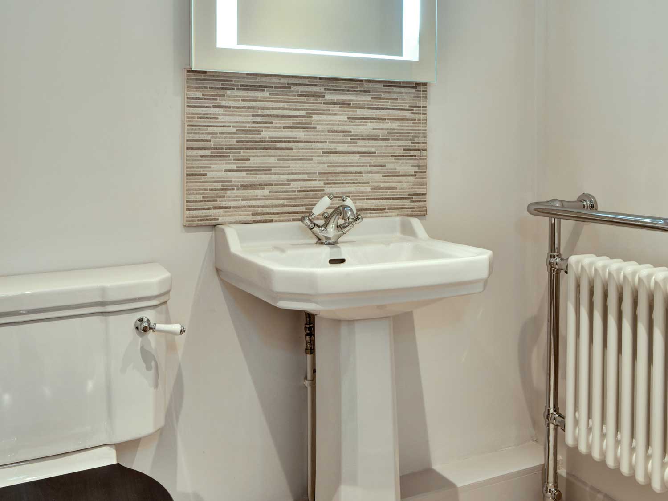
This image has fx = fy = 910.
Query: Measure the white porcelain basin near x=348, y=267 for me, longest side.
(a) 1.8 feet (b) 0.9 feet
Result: a
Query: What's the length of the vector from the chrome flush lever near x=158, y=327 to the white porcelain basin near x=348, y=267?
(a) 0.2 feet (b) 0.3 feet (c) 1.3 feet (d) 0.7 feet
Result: c
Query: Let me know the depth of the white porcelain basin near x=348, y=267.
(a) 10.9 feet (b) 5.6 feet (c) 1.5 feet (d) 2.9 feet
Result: b
